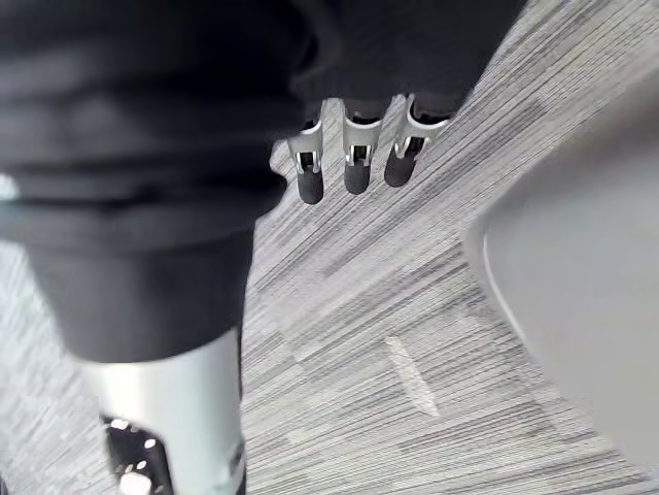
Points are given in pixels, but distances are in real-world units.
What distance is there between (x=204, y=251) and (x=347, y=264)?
0.578 meters

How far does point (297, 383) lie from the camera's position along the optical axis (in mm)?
740

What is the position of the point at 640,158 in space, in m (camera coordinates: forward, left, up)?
(0.167, -0.174, 0.054)

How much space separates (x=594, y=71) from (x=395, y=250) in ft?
1.172

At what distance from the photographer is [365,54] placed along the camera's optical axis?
68 millimetres

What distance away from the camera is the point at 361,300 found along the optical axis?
62.2cm

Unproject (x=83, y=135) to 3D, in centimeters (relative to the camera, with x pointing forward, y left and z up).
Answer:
(4.1, 3.1, 1.6)

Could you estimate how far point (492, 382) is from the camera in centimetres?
51.4

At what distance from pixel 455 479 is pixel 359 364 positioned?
25.8cm

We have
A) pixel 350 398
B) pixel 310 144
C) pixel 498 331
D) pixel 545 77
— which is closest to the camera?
pixel 310 144

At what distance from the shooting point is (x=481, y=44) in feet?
0.255

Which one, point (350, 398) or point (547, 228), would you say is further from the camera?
point (350, 398)

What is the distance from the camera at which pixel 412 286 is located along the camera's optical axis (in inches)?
22.18

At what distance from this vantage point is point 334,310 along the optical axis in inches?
25.94

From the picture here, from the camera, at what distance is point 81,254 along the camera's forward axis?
4.6 centimetres

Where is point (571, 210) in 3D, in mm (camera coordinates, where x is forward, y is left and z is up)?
(196, -158, 29)

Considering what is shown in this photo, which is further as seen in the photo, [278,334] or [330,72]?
[278,334]

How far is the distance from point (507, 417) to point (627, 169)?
47.7 cm

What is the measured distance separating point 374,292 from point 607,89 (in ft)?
1.442

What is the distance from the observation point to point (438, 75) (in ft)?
0.275

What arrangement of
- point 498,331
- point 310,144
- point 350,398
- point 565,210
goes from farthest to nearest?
point 350,398
point 498,331
point 565,210
point 310,144

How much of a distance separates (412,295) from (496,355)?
160mm

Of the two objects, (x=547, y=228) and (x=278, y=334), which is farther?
(x=278, y=334)
